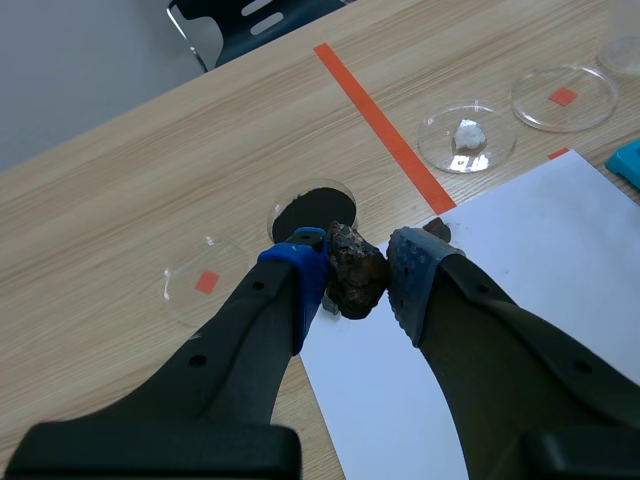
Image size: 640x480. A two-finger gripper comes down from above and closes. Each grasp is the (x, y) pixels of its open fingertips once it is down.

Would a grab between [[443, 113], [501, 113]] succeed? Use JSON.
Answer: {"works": false, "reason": "misses"}

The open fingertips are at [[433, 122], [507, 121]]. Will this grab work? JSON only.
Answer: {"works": false, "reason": "slips"}

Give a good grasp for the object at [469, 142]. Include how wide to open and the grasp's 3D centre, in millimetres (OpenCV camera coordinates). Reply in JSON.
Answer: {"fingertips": [[443, 137], [496, 138]], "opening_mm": 49, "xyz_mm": [143, -107, 383]}

